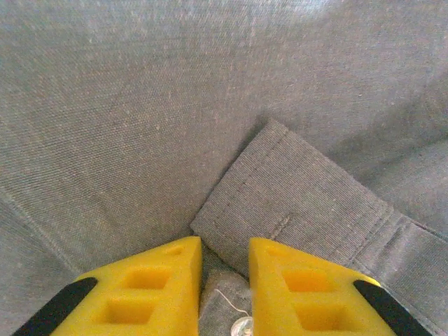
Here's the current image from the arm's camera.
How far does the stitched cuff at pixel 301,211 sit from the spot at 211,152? Looks like 3.6 cm.
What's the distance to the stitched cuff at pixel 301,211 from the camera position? The depth is 9.1 cm.
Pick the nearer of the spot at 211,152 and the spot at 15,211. the spot at 15,211
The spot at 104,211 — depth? The camera is 8.1 cm from the spot at 104,211.
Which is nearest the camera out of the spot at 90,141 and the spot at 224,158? The spot at 90,141 is nearer the lens.
